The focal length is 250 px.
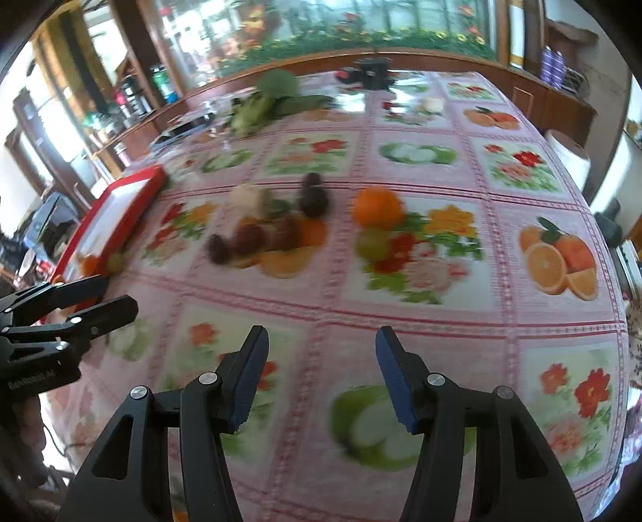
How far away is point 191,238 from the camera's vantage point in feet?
0.729

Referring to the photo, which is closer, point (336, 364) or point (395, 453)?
point (395, 453)

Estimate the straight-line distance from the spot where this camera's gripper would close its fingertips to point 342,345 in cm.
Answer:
1.9

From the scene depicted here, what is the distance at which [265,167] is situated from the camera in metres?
0.260

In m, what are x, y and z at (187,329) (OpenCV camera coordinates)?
(-0.101, 0.047, 0.166)

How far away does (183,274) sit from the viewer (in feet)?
0.646

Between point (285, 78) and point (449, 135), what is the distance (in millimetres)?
312

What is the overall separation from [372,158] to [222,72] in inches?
53.95

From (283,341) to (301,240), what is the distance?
79mm

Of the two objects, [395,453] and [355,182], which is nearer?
[395,453]

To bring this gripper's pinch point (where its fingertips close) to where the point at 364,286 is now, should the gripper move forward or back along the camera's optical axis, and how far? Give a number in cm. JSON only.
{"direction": "forward", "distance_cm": 2.9}

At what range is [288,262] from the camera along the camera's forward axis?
0.594ft

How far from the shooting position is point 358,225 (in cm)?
18.7

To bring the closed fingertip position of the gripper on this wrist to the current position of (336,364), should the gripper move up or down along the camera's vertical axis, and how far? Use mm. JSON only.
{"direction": "down", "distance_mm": 19}

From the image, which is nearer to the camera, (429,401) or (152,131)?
(429,401)

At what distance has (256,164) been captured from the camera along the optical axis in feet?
0.883

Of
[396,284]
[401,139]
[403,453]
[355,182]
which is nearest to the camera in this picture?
[403,453]

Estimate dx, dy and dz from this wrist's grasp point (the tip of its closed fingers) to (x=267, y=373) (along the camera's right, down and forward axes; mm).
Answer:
(-33, 28, 9)

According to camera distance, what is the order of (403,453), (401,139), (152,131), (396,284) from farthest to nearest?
(152,131), (401,139), (396,284), (403,453)

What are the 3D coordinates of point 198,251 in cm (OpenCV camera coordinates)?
(-11.1, -1.5, 20.9)

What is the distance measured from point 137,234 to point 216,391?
0.952 feet

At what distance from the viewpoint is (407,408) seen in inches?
2.66

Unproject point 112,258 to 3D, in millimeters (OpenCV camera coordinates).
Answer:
(-243, -11, 214)

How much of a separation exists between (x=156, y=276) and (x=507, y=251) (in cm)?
30.5

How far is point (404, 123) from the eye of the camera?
0.268 m

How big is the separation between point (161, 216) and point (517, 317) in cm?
36.8

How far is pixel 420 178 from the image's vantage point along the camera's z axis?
0.666ft
